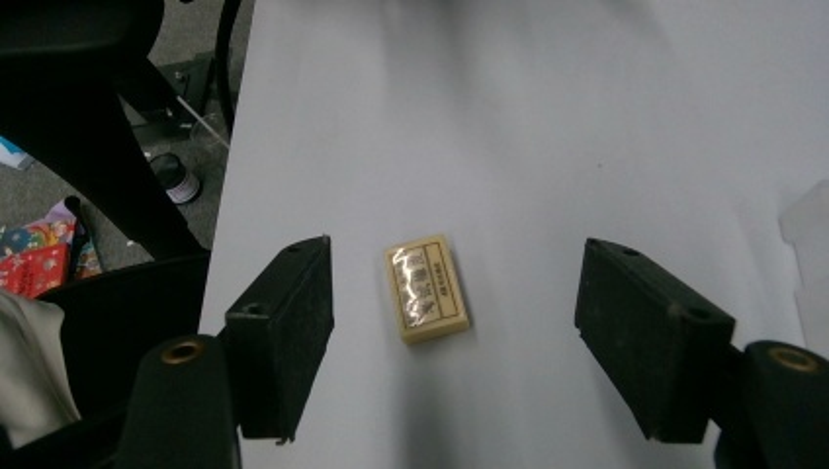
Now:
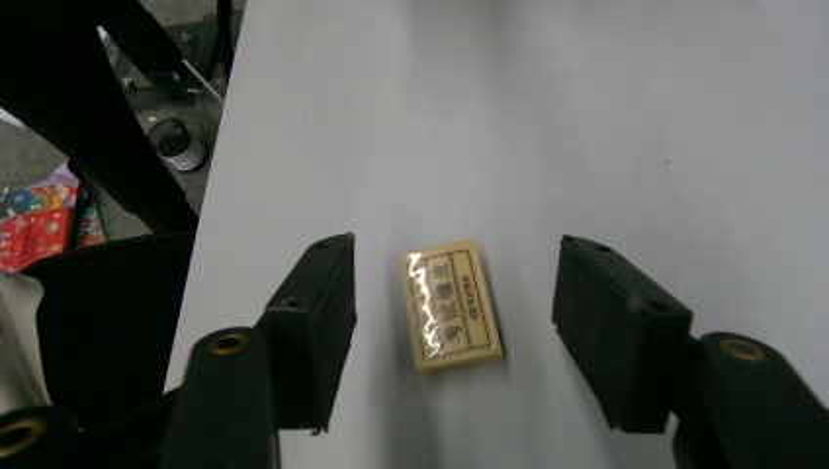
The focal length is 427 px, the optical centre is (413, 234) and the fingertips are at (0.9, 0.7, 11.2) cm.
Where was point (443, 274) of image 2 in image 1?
[419, 262]
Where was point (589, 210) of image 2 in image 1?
[539, 208]
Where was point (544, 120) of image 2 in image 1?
[499, 137]
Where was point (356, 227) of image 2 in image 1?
[342, 231]
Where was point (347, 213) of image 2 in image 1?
[337, 220]
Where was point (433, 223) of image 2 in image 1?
[410, 224]
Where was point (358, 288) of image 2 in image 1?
[336, 289]
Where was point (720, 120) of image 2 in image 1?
[642, 130]
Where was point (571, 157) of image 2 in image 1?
[523, 166]
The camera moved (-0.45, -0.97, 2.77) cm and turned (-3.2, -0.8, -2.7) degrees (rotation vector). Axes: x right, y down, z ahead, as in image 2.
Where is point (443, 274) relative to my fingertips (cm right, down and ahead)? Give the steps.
Match in image 1: (419, 262)
Lens distortion: small
With the camera's turn undone = (419, 262) rotated by (3.2, 0.8, 2.7) degrees = (424, 239)
Parallax in y = 239 - 274 = -35 px
Pixels from centre = 239 - 234 = 5 px
Depth = (focal length * move down - pixels from centre * move ahead) / parallax = (427 * (-0.97) - 5 * 2.77) / (-35) = (-414.19 - 13.85) / (-35) = -428.04 / (-35) = 12.2 cm
Right of the camera = (x - centre x) * depth / focal length = (443 - 413) * 12.2 / 427 = 0.9 cm
Down from the camera = (y - centre y) * depth / focal length = (274 - 234) * 12.2 / 427 = 1.1 cm
Offset = (right, down, depth) - fingertips = (0.9, 1.1, 12.2) - (0.9, 0.7, 11.2) = (0.0, 0.4, 1.0) cm
Would the fingertips close on that exact spot? maybe
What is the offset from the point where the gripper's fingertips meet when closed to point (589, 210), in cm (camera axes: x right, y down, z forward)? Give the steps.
Match in image 1: (539, 208)
Lens distortion: small
With the camera's turn undone = (539, 208) rotated by (3.2, 0.8, 2.7) degrees = (548, 190)
Parallax in x = 548 - 589 = -41 px
Pixels from centre = 548 - 413 = 135 px
Depth = (focal length * move right - pixels from centre * move ahead) / parallax = (427 * (-0.45) - 135 * 2.77) / (-41) = (-192.15 - 373.95) / (-41) = -566.1 / (-41) = 13.8 cm
Right of the camera = (x - centre x) * depth / focal length = (589 - 413) * 13.8 / 427 = 5.7 cm
Down from the camera = (y - centre y) * depth / focal length = (210 - 234) * 13.8 / 427 = -0.8 cm
Offset = (right, down, depth) - fingertips = (5.7, -0.8, 13.8) - (0.9, 0.7, 11.2) = (4.8, -1.5, 2.6) cm
Would the fingertips close on that exact spot? no
